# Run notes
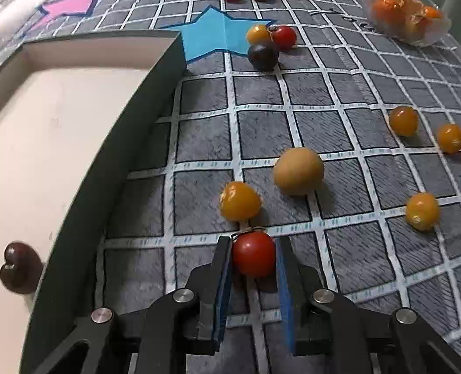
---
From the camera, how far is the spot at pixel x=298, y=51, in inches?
8.5

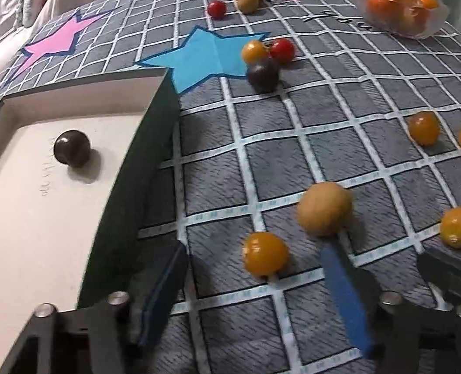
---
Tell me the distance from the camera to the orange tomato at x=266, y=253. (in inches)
4.4

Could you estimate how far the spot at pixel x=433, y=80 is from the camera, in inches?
7.2

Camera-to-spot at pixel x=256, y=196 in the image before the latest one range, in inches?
5.2

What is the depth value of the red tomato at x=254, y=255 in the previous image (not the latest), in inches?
4.5

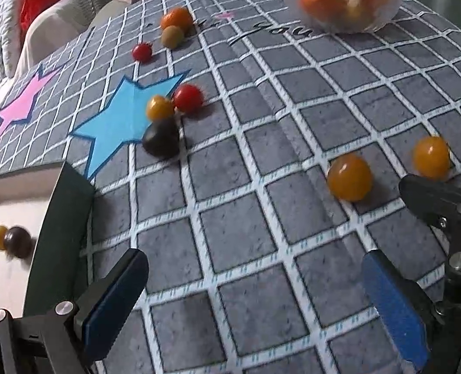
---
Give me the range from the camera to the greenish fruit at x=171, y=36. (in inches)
9.9

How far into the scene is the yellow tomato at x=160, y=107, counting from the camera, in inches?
7.3

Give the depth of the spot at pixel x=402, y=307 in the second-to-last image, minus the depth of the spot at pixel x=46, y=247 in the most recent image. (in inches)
-2.6

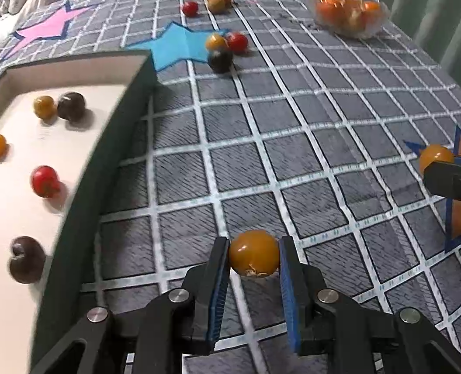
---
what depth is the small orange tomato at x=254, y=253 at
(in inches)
4.3

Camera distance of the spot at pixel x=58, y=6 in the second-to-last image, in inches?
25.3

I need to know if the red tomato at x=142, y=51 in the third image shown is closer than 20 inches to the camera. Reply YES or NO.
YES

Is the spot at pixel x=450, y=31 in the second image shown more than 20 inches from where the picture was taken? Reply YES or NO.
NO

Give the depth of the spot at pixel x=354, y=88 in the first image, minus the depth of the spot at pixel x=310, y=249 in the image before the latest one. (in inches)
2.7

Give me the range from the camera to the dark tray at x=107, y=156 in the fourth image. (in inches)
6.5

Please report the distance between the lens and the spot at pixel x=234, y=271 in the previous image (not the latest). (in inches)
5.0

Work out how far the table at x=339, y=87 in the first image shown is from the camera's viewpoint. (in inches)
7.5

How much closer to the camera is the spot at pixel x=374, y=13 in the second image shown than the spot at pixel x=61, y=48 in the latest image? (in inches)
2.9

